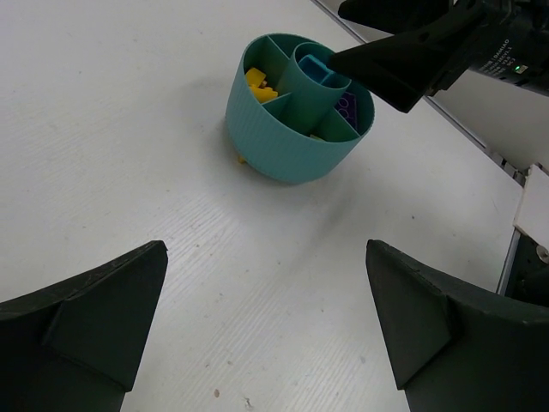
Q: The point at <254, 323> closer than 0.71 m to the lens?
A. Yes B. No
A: A. Yes
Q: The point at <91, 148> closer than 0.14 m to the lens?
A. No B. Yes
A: A. No
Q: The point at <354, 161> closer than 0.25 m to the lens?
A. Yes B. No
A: B. No
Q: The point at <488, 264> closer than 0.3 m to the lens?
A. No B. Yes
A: A. No
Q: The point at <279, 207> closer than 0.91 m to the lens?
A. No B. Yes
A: B. Yes
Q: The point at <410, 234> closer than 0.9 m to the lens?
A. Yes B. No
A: A. Yes
